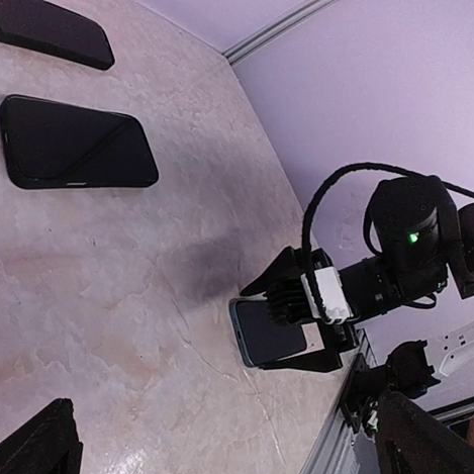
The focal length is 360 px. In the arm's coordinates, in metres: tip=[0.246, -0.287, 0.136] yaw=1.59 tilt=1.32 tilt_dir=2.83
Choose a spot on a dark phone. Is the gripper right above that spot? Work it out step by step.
Dark phone: at (61, 146)
Going straight down, the gripper lands at: (37, 436)
Error right in the image ≈ -0.050 m (measured in the arm's xy plane; from this camera angle, the point appears right of the landing spot)
Error up in the image ≈ 0.190 m
Image right, in the arm's axes = (cos(yaw), sin(yaw)) = (cos(1.59), sin(1.59)) = (-0.019, 1.000)
Image up, in the arm's axes = (-sin(yaw), cos(yaw)) = (-1.000, -0.019)
Move = error right × image right + error up × image up = -0.050 × (-0.019, 1.000) + 0.190 × (-1.000, -0.019) = (-0.189, -0.054) m
Target = tip + move = (0.246, -0.287) + (-0.189, -0.054) = (0.057, -0.341) m
Distance to move = √((-0.189)² + (-0.054)²) = 0.197 m
Lined up (within 0.02 m)? 0.197 ≥ 0.02, so no
